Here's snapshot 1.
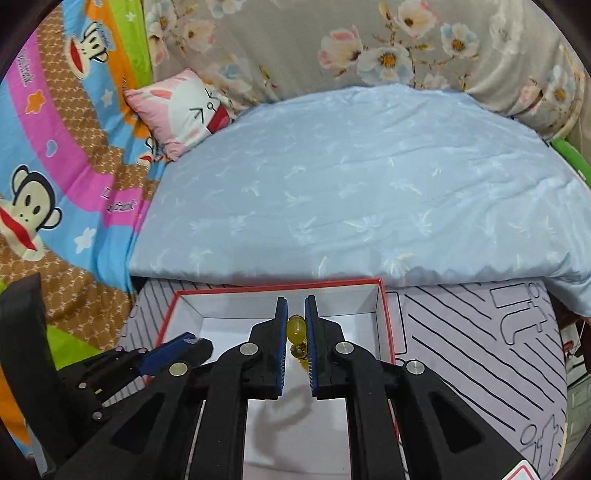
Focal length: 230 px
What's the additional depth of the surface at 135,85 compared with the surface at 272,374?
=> roughly 0.437 meters
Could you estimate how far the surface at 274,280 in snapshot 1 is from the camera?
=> roughly 0.265 meters
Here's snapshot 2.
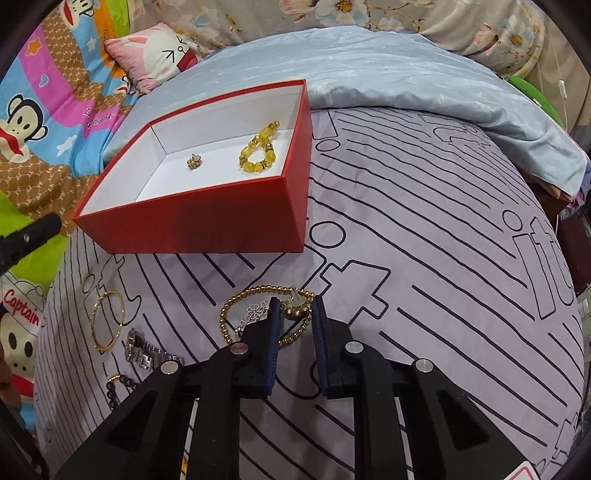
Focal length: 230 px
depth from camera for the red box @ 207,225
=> roughly 0.138 meters
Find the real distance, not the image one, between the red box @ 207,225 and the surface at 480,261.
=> roughly 0.193 meters
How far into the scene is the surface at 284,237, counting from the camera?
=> roughly 0.145 meters
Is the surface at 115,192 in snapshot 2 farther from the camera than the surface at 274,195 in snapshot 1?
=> no
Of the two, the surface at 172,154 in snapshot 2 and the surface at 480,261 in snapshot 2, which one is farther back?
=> the surface at 172,154 in snapshot 2
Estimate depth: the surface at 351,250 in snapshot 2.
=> roughly 0.152 meters
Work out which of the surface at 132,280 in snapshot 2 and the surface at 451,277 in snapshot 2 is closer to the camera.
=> the surface at 451,277 in snapshot 2
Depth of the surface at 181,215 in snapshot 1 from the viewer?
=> roughly 0.403 meters
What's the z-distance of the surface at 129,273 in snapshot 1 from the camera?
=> roughly 0.348 meters
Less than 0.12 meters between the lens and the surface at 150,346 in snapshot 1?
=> no
